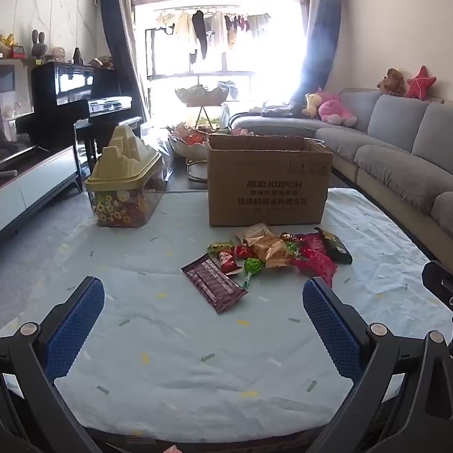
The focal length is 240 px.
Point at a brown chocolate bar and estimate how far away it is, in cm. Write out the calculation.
Position in the image: (220, 290)
Edges: (200, 292), (223, 273)
Size in the image = sqrt((223 - 200)**2 + (292 - 273)**2) = 30 px
Actual size ~ 3.9 cm
Distance from the camera = focal length * actual size / size in the image = 240 * 3.9 / 30 = 31.2 cm
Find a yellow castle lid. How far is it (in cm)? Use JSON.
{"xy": [126, 163], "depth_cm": 44.1}
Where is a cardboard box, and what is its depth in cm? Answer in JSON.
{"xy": [268, 179], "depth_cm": 41.0}
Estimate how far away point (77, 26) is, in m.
1.851
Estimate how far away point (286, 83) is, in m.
3.428
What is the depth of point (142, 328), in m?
0.255
